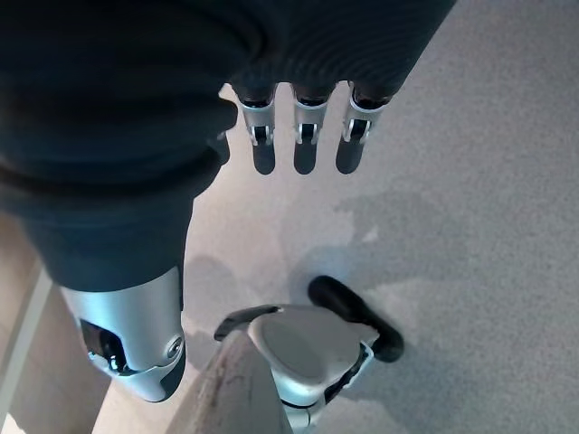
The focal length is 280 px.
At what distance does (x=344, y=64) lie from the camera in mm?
83

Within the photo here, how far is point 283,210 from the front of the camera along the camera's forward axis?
2.021ft

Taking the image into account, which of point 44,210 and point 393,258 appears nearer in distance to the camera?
point 44,210

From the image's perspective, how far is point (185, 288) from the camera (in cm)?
69.3

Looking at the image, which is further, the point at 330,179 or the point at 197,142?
the point at 330,179

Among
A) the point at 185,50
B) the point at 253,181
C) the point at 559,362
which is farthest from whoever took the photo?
the point at 253,181

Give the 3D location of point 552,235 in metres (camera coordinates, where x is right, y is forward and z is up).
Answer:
(0.436, 0.449, -0.007)

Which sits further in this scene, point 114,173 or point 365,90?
point 365,90

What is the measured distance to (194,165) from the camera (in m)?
0.07

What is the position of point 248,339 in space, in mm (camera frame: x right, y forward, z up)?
(-24, 247, -94)

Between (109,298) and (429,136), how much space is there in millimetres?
581

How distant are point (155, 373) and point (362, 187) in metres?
0.52

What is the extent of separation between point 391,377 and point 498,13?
2.229 feet

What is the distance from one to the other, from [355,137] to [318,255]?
0.43 m

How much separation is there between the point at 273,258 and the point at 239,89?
0.50 metres

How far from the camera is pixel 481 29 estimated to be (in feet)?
1.66

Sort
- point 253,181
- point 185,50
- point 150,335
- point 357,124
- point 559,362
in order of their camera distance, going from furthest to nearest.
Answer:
point 253,181 → point 559,362 → point 357,124 → point 150,335 → point 185,50

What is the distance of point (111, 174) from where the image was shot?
0.206 ft

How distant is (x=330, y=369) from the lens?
0.931 ft

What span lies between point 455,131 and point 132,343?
592mm

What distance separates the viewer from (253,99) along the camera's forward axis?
0.14 m

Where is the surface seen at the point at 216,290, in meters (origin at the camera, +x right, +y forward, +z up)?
(-0.138, 0.661, -0.138)

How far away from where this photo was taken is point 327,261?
574mm
